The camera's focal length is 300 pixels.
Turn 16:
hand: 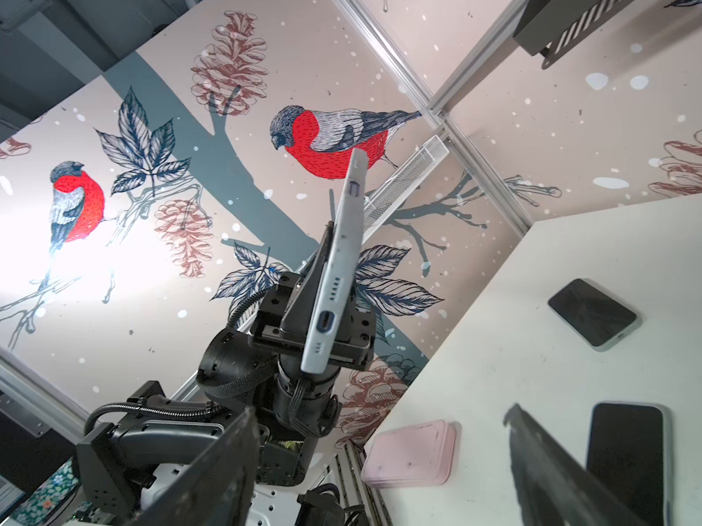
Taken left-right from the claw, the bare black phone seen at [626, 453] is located 26 centimetres right.
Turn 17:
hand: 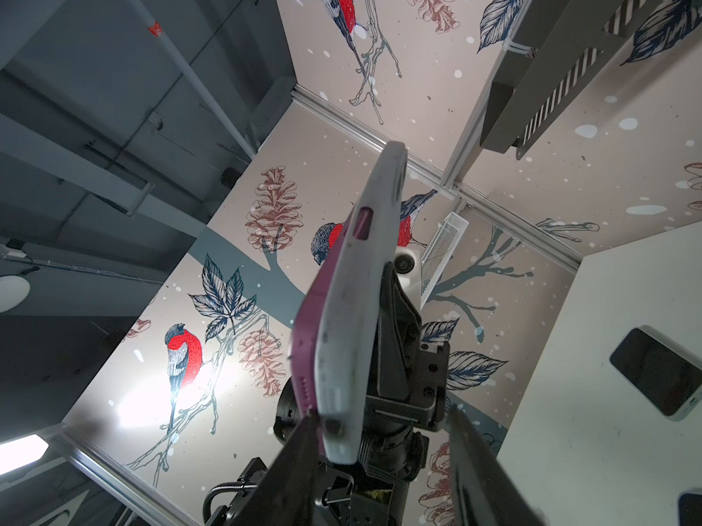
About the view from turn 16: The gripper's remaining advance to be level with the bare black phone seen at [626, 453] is 14 centimetres.
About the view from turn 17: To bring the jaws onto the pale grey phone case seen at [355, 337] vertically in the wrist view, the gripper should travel 3 centimetres up.
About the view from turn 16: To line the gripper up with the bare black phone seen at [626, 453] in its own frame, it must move 23 centimetres down.
